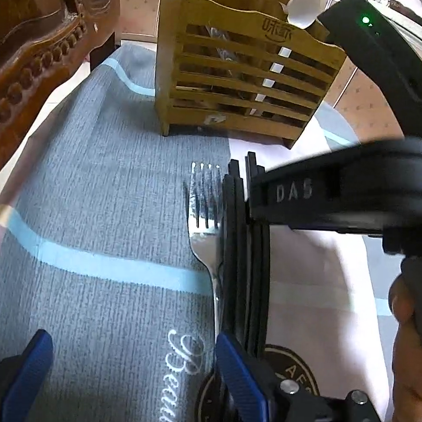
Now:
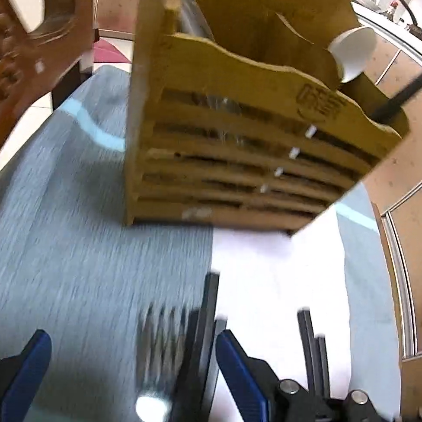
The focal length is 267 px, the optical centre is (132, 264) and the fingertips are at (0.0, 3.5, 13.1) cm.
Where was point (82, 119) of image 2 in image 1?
[120, 72]
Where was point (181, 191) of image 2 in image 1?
[202, 98]
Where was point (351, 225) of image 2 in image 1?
[340, 146]
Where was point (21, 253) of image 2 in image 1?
[84, 149]
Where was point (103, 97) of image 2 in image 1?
[131, 61]
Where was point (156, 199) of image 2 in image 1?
[185, 106]
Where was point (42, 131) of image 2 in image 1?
[91, 77]
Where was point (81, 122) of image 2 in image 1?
[119, 74]
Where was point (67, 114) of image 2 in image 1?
[109, 66]
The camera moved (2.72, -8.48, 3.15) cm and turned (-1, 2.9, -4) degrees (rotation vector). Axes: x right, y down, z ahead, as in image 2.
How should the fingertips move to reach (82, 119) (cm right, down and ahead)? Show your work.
In image 1: (120, 72)
Lens distortion: too large to triangulate
Depth ≈ 18.7 cm
Right of the camera ≈ -4.0 cm
Down from the camera ≈ -11.5 cm
Offset = (right, down, depth) - fingertips = (-4.0, -11.5, 18.7) - (0.0, 3.5, 13.1) = (-4.0, -15.0, 5.6) cm
If I closed now, would that point be between the fingertips? no
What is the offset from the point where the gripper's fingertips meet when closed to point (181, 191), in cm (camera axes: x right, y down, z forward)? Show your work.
In image 1: (202, 98)
Lens distortion: too large to triangulate
Depth ≈ 13.7 cm
Right of the camera ≈ 2.6 cm
Down from the camera ≈ -3.9 cm
Offset = (right, down, depth) - fingertips = (2.6, -3.9, 13.7) - (0.0, 3.5, 13.1) = (2.6, -7.4, 0.6) cm
If I closed now, would that point be between the fingertips? no
